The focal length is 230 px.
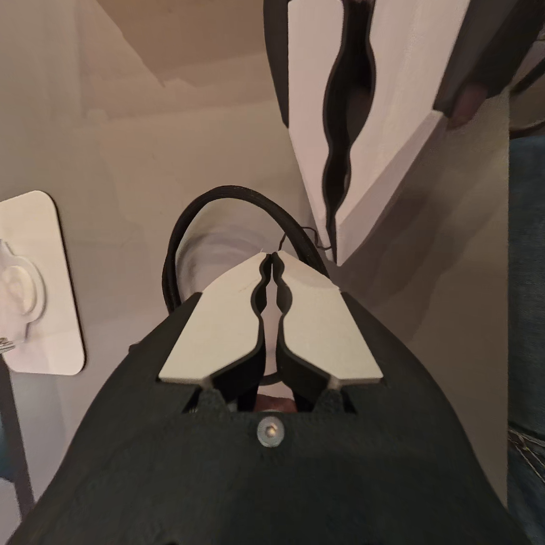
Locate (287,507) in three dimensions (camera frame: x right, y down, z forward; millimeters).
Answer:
(3, 40, 39)

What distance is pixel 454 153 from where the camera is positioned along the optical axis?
0.148 meters

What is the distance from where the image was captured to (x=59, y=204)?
0.871 feet

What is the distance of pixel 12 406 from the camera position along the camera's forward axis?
0.343 m

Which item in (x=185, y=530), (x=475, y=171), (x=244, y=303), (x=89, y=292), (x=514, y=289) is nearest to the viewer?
(x=185, y=530)

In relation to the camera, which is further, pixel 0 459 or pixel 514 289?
pixel 0 459

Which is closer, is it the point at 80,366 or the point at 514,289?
the point at 514,289

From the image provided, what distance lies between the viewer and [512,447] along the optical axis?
0.576 ft

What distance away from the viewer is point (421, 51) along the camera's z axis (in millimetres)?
64

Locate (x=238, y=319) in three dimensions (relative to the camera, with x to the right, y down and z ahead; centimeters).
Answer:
(-1.2, 1.7, 8.2)

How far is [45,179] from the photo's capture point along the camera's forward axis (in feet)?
0.876

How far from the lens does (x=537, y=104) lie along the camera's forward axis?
0.622m

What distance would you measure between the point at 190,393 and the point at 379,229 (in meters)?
0.159

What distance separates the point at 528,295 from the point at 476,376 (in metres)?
0.076

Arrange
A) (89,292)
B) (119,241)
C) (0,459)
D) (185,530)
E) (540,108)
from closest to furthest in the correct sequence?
(185,530)
(119,241)
(89,292)
(0,459)
(540,108)

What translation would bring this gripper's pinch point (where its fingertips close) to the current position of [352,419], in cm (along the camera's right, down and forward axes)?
(1.8, 4.3, -9.2)

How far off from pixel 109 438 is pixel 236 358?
0.107 feet

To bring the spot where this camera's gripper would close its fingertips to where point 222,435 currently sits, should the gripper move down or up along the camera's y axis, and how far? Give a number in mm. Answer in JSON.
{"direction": "down", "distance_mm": 45}

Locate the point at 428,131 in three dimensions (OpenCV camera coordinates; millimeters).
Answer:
(47, -43, 69)

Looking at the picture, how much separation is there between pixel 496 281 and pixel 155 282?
27.9cm

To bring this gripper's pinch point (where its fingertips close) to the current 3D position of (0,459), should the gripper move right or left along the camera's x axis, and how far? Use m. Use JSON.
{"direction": "left", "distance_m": 0.440}

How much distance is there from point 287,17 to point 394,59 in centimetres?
5.0

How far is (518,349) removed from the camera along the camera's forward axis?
0.564 feet

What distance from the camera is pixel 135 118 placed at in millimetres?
221

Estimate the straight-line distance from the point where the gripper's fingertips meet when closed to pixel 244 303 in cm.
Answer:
6.0

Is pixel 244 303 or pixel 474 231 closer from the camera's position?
pixel 244 303

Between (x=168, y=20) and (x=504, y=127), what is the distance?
273 millimetres
